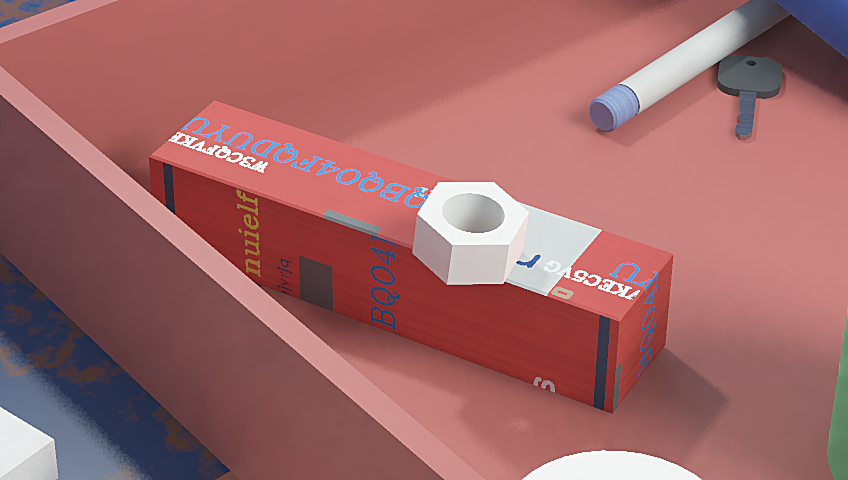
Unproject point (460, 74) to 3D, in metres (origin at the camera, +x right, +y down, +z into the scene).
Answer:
(0.014, -0.066, 0.960)

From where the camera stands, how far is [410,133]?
0.926m

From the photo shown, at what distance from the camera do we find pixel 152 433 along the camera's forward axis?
2.598 ft

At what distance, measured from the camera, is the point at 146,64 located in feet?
2.912

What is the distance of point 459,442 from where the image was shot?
2.573 ft

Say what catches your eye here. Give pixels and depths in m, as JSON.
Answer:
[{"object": "key", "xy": [748, 86], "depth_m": 0.949}, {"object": "box", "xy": [368, 271], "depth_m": 0.818}]

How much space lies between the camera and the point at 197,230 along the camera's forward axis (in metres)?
0.850

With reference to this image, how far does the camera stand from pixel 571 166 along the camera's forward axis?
35.82 inches

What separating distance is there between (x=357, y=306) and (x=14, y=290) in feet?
0.405

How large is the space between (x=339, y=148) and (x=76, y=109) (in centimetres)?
10.2

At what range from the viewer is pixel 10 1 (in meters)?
1.008

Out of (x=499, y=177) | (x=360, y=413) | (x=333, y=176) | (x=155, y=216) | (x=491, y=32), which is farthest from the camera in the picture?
(x=491, y=32)

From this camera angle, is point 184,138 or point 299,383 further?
point 184,138

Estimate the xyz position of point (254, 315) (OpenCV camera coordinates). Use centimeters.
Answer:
(-5.0, 2.2, 72.1)

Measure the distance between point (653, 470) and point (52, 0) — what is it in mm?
386

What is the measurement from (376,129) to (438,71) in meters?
0.048

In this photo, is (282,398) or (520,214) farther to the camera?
(520,214)

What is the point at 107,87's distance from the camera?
881mm
